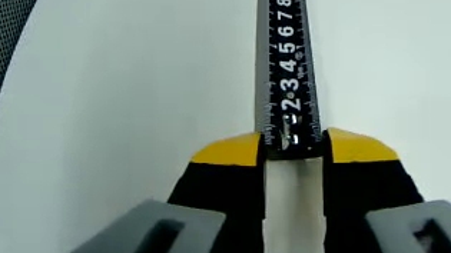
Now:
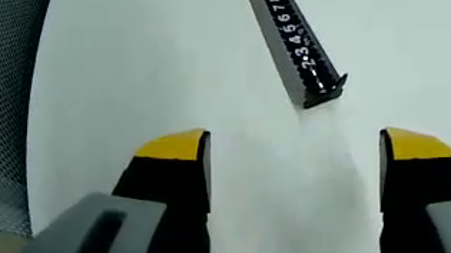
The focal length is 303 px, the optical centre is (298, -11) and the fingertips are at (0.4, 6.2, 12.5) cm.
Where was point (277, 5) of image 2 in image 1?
[284, 11]
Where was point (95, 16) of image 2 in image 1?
out of view
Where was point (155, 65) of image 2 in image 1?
[144, 47]
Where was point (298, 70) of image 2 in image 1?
[272, 90]
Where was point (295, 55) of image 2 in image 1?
[280, 72]
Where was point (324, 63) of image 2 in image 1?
[308, 90]
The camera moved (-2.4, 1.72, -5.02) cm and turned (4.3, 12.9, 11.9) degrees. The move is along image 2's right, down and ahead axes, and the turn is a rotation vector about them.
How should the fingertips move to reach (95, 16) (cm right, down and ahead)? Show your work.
In image 1: out of view, so can't triangulate
Depth: about 20.6 cm
Right of the camera: about -16.6 cm
Down from the camera: about 2.2 cm
Offset = (right, down, depth) - fingertips = (-16.6, 2.2, 20.6) - (0.4, 6.2, 12.5) = (-17.0, -4.0, 8.1) cm
Between the fingers? no
